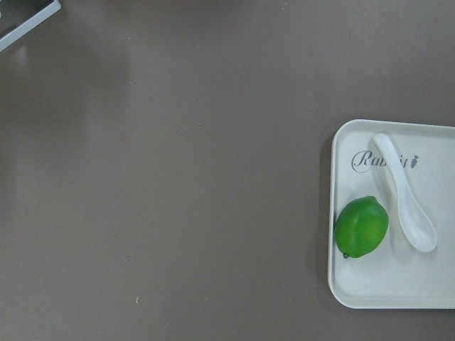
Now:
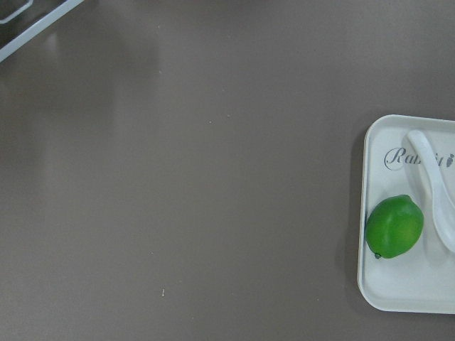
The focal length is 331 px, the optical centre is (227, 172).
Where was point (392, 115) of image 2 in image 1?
[358, 120]
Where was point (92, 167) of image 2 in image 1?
[65, 177]
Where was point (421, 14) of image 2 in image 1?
[384, 22]
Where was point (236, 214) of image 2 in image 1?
[209, 219]
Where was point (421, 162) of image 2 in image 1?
[386, 164]
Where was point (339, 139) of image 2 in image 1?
[308, 144]
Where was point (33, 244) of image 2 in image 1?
[7, 254]
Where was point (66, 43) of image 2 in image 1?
[37, 55]
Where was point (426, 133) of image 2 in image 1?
[390, 136]
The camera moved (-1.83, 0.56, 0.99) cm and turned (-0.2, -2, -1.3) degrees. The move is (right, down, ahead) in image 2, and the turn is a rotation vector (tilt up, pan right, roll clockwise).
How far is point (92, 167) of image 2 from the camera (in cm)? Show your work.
Match in image 1: (65, 177)
Lens distortion: small
With the camera's turn undone = (65, 177) rotated by (0.2, 2, 1.3) degrees = (79, 172)
Parallax in x = 79 − 92 = -13 px
Pixels from centre = 79 − 227 = -148 px
Depth = (focal length × move right − pixels from centre × move ahead) / parallax = (331 × (-1.83) − (-148) × 0.99) / (-13) = (-605.73 − (-146.52)) / (-13) = -459.21 / (-13) = 35.3 cm
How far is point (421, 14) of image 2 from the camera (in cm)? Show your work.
Match in image 1: (384, 22)
Lens distortion: small
With the camera's turn undone = (384, 22) rotated by (0.2, 2, 1.3) degrees = (402, 22)
Parallax in x = 402 − 421 = -19 px
Pixels from centre = 402 − 227 = 175 px
Depth = (focal length × move right − pixels from centre × move ahead) / parallax = (331 × (-1.83) − 175 × 0.99) / (-19) = (-605.73 − 173.25) / (-19) = -778.98 / (-19) = 41.0 cm
